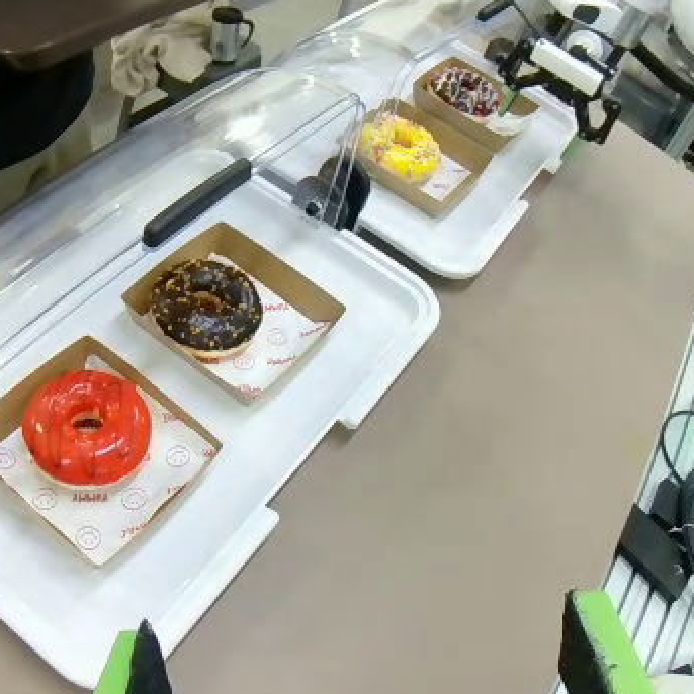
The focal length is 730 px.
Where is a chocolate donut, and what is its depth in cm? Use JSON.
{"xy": [205, 304], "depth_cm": 59.4}
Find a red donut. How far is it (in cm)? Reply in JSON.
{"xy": [88, 425], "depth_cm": 51.2}
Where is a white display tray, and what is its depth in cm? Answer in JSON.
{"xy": [65, 603], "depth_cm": 46.0}
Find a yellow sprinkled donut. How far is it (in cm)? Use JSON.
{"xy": [399, 146], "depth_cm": 77.0}
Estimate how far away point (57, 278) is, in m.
0.384
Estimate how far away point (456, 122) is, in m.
0.828
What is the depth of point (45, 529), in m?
0.483
